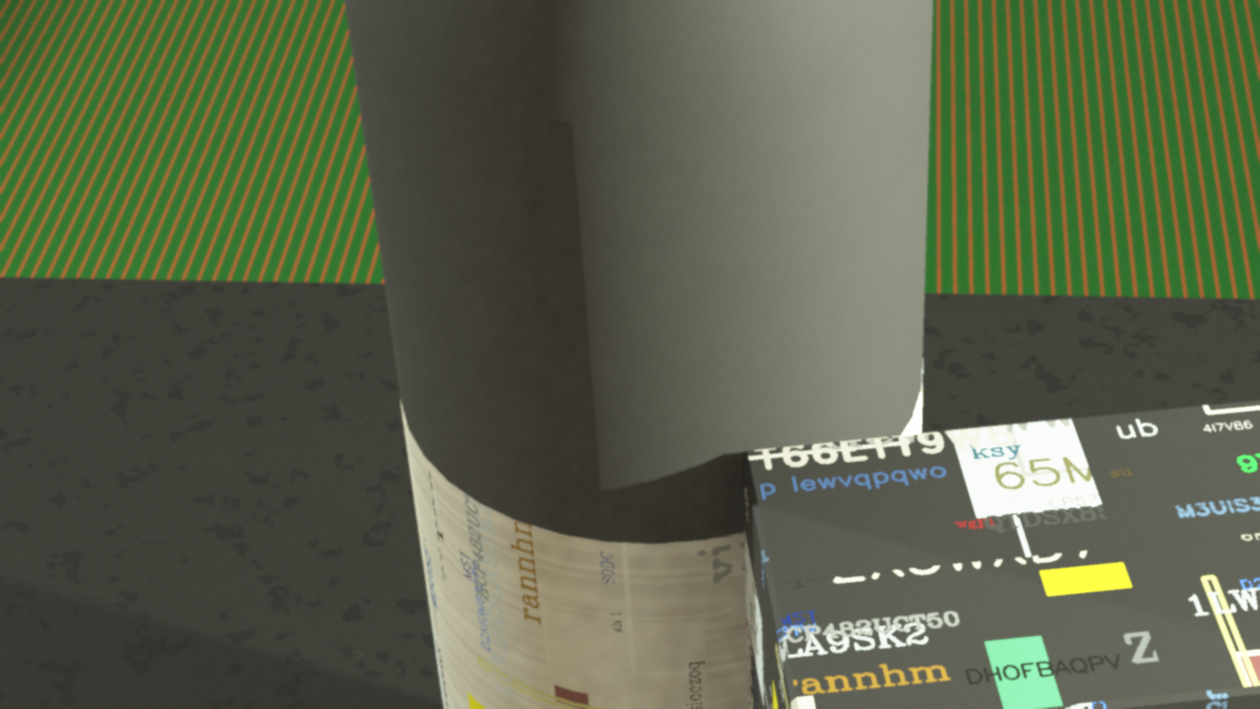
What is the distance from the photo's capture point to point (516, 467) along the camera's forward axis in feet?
1.243

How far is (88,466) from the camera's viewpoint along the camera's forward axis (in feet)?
2.108

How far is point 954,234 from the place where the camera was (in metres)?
2.043

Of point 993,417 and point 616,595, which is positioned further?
point 993,417

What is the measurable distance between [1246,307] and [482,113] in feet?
1.252

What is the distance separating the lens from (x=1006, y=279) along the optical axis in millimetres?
1992

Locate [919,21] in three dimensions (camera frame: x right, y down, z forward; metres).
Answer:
(0.042, -0.048, 0.354)

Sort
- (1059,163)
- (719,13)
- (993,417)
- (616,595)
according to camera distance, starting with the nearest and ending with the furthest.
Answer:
(719,13), (616,595), (993,417), (1059,163)

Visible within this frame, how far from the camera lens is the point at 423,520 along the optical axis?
41.6cm

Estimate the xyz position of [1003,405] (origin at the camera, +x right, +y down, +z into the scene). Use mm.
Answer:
(98, 13, 643)

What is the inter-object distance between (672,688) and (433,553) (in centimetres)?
4.8

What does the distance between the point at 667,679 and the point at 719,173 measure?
9.8 cm

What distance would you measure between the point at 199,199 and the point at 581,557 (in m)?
1.801

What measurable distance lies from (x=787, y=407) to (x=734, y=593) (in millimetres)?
36

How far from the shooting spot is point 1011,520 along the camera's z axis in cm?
35.4

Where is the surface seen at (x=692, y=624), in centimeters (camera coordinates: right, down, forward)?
(1.0, 4.3, 39.2)

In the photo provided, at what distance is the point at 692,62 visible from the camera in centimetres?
33.2

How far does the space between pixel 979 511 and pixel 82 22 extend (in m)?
2.144

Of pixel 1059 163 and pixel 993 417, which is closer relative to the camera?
pixel 993 417

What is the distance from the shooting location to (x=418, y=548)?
2.005 ft

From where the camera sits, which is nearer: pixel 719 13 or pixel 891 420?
pixel 719 13

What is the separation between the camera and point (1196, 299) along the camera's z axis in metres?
0.674

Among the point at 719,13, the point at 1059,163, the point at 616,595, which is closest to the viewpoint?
the point at 719,13
